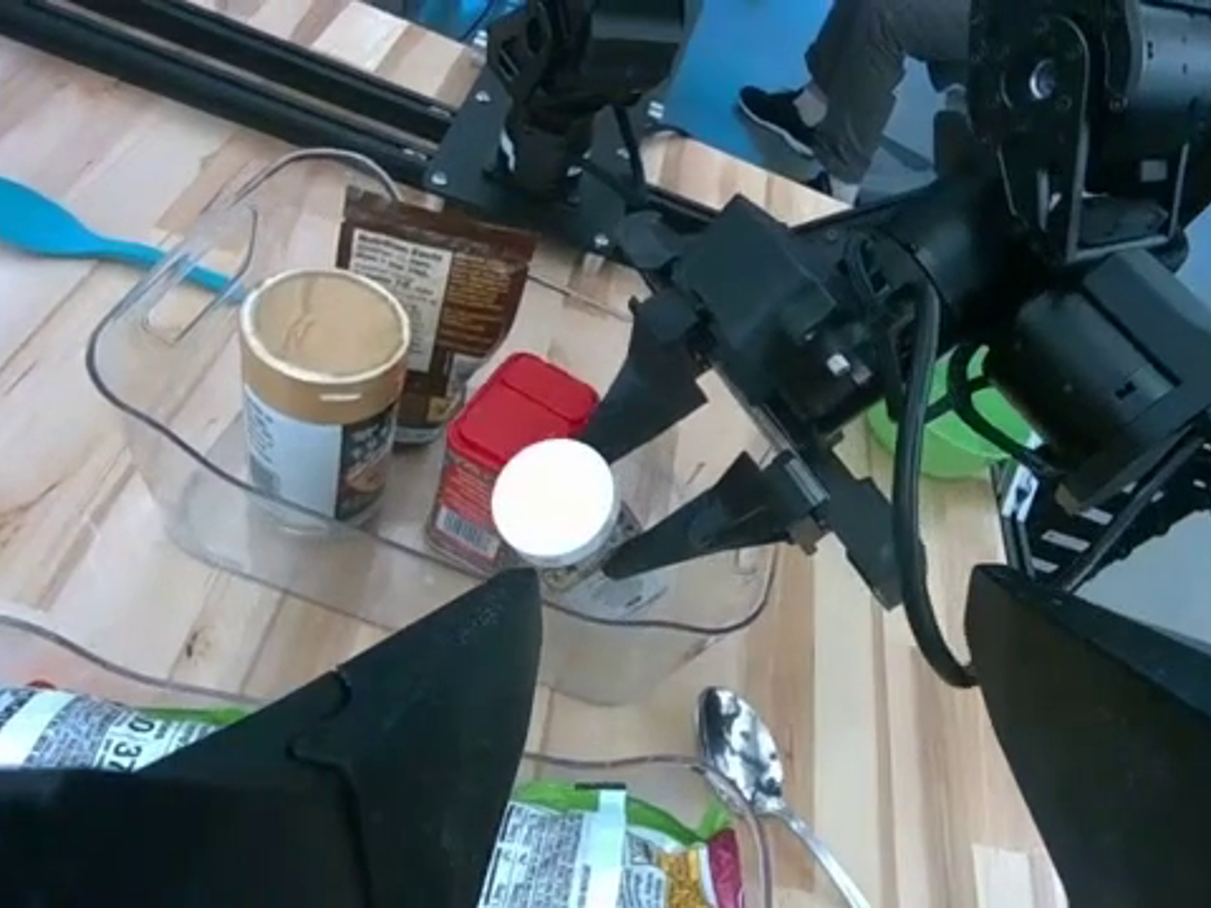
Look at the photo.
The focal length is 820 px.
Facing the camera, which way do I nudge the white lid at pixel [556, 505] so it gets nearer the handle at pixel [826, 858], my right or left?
left
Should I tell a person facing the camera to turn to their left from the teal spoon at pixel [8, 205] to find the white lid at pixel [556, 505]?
yes
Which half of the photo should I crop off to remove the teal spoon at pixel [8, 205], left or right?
left
